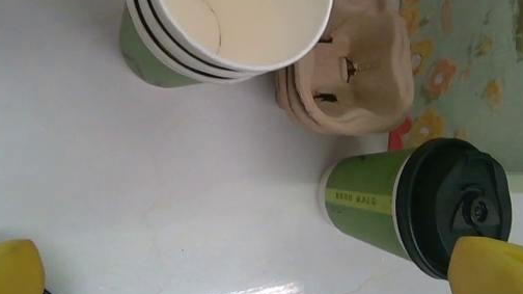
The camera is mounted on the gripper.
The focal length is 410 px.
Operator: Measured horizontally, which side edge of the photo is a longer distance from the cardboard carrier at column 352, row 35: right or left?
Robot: Left.
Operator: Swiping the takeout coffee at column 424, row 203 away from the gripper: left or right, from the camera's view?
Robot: Right.
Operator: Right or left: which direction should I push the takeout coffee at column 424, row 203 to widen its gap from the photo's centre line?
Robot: Right.
